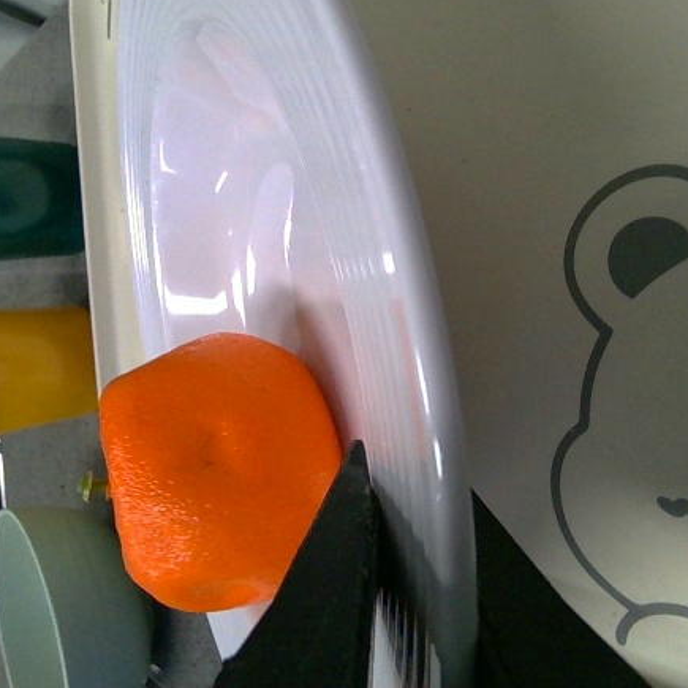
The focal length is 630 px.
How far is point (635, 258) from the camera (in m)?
0.116
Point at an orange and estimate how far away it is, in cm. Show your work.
Pixel: (219, 435)
Opposite edges: (195, 340), (254, 602)
Span in pixels = √((254 − 195)² + (602 − 340)²) = 269 px
Real span ≈ 6.1 cm
Distance = focal length × real span ÷ span in pixels = 630 × 6.1 ÷ 269 = 14.3 cm
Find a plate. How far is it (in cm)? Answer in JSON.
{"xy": [268, 190], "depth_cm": 16.2}
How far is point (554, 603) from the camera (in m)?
0.066
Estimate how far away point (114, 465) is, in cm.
14.1
